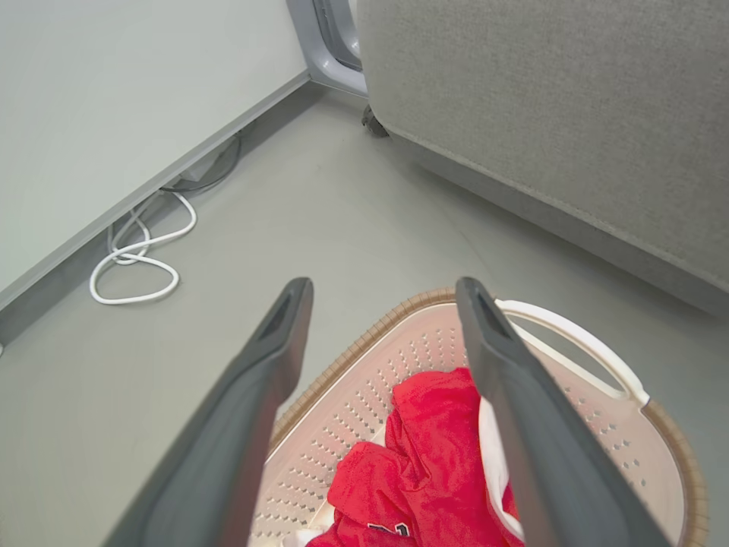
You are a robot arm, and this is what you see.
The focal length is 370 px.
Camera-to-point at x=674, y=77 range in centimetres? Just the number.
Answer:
20.8
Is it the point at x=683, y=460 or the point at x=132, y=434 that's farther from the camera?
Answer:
point at x=132, y=434
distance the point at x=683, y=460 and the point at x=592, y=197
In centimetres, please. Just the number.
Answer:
21.1
